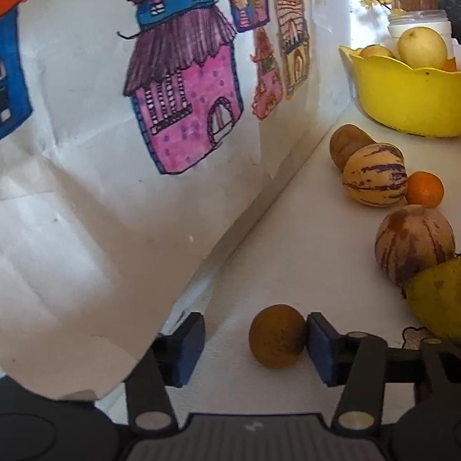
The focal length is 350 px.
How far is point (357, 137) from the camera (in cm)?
28.6
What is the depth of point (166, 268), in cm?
13.8
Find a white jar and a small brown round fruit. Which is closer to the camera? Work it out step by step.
White jar: at (419, 18), depth ~ 30.8 cm
Small brown round fruit: at (277, 335), depth ~ 14.4 cm
Depths: 14.4 < 30.8
Answer: small brown round fruit
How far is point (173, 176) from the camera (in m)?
0.15
